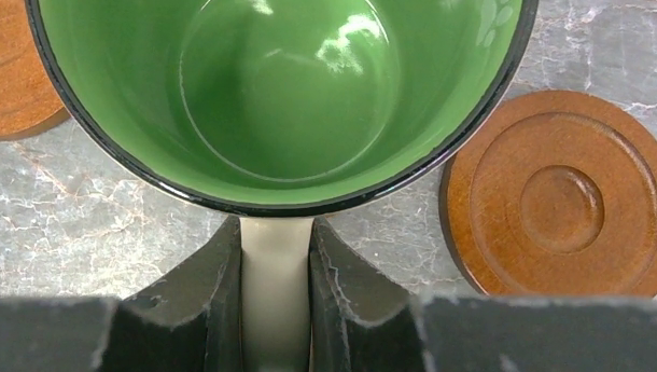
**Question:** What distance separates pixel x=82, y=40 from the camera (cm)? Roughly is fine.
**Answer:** 10 cm

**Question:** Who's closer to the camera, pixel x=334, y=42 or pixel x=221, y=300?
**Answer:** pixel x=221, y=300

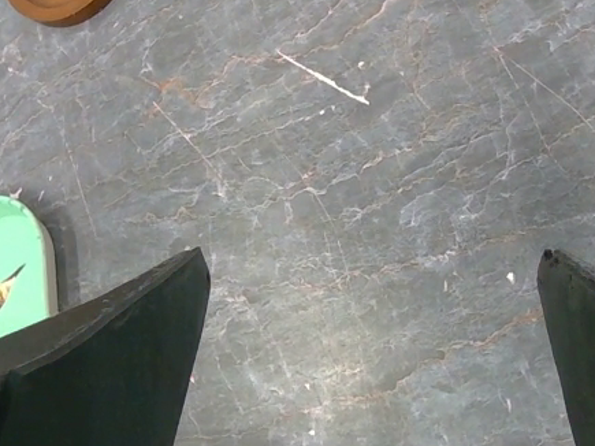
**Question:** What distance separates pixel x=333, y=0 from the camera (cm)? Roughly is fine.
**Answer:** 34 cm

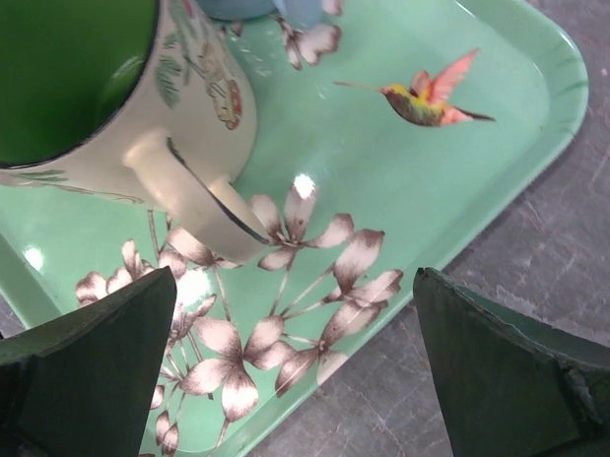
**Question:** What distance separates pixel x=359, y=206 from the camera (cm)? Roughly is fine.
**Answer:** 23 cm

